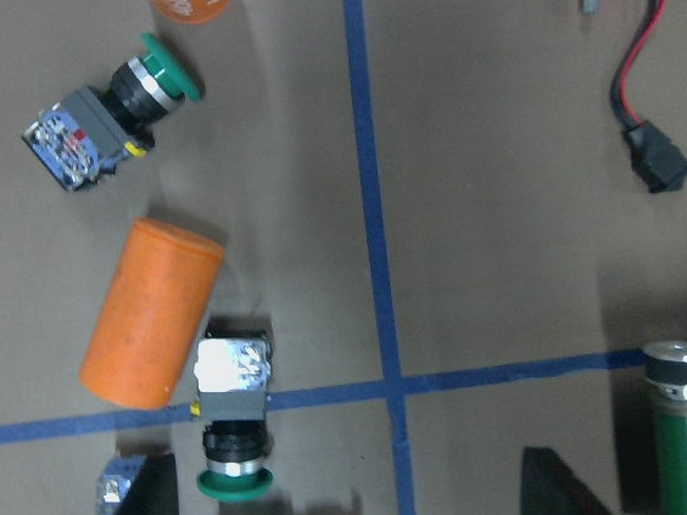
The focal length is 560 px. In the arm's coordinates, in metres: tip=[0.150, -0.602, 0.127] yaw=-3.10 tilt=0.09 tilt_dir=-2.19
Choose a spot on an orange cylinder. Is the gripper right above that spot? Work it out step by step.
Orange cylinder: pixel (157, 296)
Where the gripper would land: (311, 357)
Gap right in the picture ≈ -0.071 m
Gap up in the picture ≈ 0.040 m
Picture right, in the arm's axes = (cos(yaw), sin(yaw)) = (cos(-3.10), sin(-3.10)) = (-0.999, -0.042)
Picture up, in the arm's axes = (-sin(yaw), cos(yaw)) = (0.042, -0.999)
Move = gap right × picture right + gap up × picture up = -0.071 × (-0.999, -0.042) + 0.040 × (0.042, -0.999) = (0.073, -0.037) m
New position = tip + move = (0.150, -0.602) + (0.073, -0.037) = (0.223, -0.639) m
Distance to move = √(0.073² + (-0.037)²) = 0.082 m
Lined up (within 0.02 m)? 0.082 ≥ 0.02, so no
